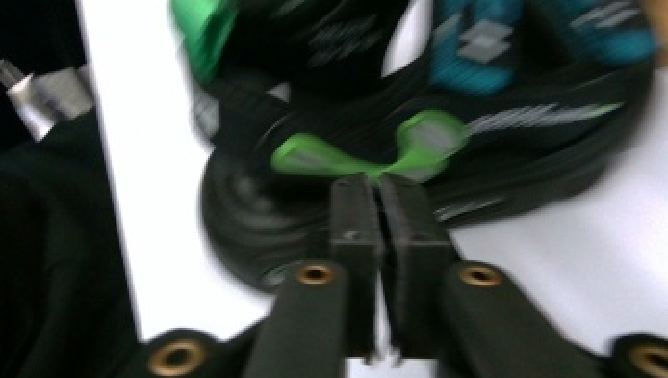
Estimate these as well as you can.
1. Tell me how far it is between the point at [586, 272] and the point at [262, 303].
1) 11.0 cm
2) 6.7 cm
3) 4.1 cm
1
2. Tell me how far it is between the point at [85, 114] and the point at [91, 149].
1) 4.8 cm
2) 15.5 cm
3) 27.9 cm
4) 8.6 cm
1
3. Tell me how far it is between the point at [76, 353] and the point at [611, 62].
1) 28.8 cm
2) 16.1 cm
1
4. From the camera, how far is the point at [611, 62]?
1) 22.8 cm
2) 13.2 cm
2
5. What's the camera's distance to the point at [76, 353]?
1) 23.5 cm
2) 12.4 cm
1
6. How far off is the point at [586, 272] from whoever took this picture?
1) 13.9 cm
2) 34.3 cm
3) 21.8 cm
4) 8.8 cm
1
